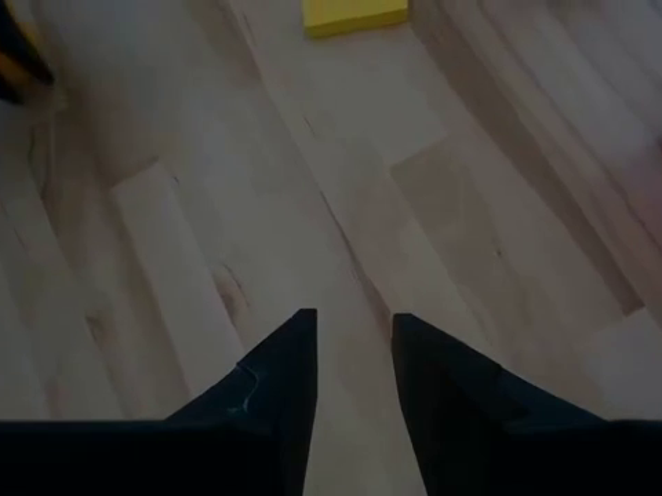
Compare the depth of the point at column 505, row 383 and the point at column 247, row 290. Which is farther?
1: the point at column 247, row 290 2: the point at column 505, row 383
1
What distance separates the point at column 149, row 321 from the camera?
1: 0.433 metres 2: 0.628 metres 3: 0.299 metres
3
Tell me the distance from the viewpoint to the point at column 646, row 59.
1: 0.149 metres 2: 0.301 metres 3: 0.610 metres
2
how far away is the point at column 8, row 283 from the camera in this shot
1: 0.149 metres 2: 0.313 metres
2
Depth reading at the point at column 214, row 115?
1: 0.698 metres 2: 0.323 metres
2
